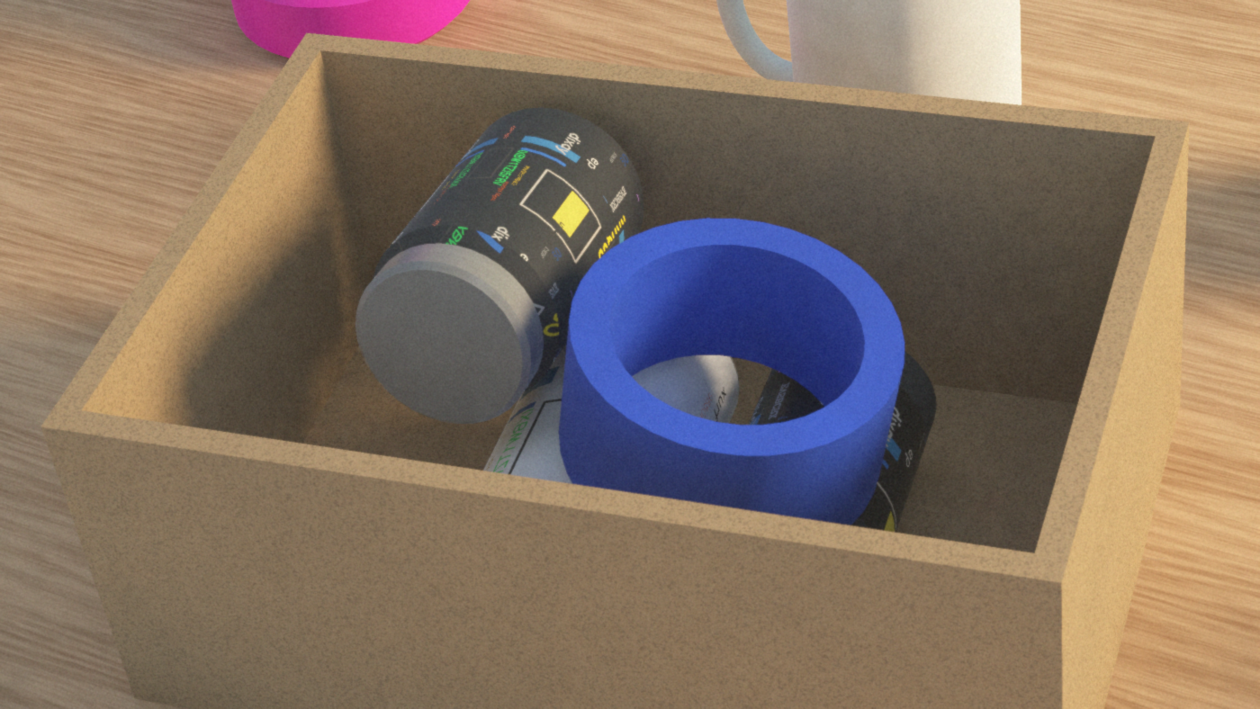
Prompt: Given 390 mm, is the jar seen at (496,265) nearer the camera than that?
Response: No.

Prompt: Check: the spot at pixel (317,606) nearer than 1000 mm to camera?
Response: Yes.

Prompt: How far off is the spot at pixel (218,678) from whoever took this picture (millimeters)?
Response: That's 856 mm.

